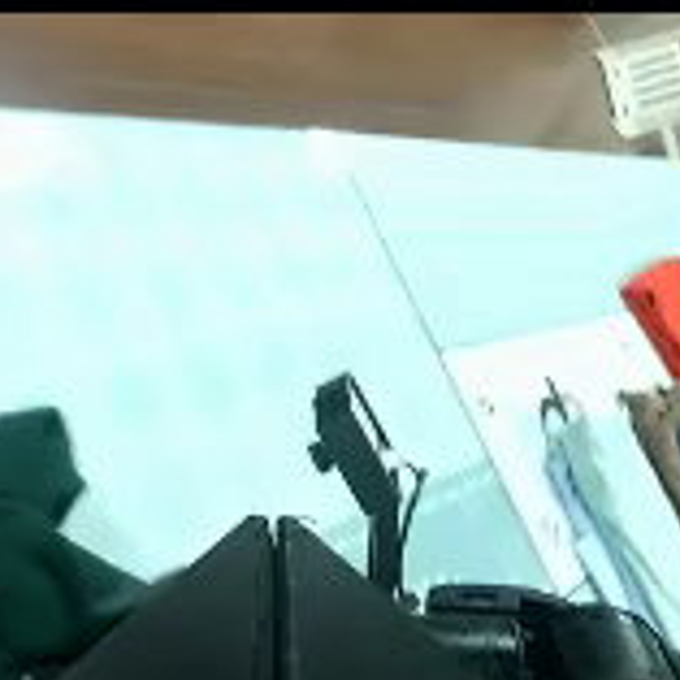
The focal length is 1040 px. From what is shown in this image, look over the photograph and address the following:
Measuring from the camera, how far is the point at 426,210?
1.13 meters

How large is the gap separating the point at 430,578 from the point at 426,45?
8.166 ft

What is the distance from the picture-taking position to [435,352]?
1012 millimetres

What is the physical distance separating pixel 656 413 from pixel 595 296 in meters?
0.18

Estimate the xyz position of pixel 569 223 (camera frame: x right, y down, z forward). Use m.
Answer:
(0.302, -0.154, 1.401)

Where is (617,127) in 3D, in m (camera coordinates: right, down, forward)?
(0.997, -0.764, 3.850)

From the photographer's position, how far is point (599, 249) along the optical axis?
4.719ft

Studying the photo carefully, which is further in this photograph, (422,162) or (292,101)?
(292,101)

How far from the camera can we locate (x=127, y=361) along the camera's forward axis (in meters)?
0.71

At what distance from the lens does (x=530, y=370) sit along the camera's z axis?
44.65 inches

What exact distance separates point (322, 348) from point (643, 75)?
3292 millimetres

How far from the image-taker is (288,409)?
0.81m

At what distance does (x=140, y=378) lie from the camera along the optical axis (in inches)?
28.10

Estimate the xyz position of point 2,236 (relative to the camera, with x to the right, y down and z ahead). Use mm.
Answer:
(-223, -69, 683)

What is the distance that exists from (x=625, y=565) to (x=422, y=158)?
1.614ft

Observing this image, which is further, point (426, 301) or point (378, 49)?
point (378, 49)

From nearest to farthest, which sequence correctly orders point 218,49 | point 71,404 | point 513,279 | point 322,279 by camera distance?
1. point 71,404
2. point 322,279
3. point 513,279
4. point 218,49

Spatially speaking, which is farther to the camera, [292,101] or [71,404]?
[292,101]

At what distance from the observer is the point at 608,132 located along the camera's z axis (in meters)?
3.82

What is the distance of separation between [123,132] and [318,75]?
1.83m

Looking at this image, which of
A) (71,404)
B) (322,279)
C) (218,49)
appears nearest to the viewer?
(71,404)

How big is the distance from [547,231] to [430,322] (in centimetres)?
37.7

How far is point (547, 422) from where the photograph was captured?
1109 mm
